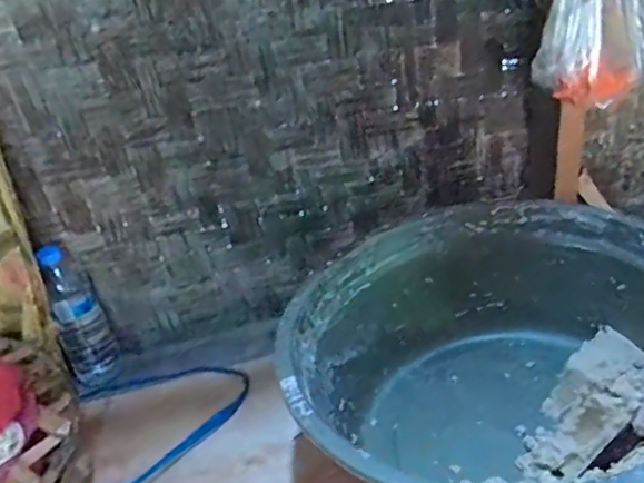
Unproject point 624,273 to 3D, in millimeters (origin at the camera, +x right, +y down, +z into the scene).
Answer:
(336, 34, 679)

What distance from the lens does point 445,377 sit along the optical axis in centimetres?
75.2

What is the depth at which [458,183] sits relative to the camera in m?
1.001

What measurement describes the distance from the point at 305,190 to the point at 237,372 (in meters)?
0.291

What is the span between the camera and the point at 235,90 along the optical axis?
0.896m

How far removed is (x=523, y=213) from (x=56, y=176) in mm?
608

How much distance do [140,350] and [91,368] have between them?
0.074 metres

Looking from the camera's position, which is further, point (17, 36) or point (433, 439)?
point (17, 36)

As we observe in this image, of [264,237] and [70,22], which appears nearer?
[70,22]

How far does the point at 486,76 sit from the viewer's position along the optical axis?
947mm

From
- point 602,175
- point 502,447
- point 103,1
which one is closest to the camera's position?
point 502,447

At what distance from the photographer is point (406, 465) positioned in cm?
65.0

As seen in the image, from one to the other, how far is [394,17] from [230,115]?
256 millimetres

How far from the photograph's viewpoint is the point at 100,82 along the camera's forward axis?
861 millimetres

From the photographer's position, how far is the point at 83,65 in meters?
0.846

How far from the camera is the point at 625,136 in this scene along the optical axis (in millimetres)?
1018

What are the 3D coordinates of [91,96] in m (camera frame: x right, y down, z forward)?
(-0.280, -0.178, 0.869)

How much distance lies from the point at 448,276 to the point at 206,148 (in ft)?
1.260

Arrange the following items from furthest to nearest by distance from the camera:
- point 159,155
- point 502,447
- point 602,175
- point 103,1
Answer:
point 602,175
point 159,155
point 103,1
point 502,447

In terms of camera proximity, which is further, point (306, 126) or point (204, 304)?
point (204, 304)

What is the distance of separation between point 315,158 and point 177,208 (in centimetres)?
21.0

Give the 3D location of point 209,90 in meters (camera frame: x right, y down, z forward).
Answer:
(-0.141, -0.195, 0.891)

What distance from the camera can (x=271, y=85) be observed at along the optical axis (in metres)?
0.900
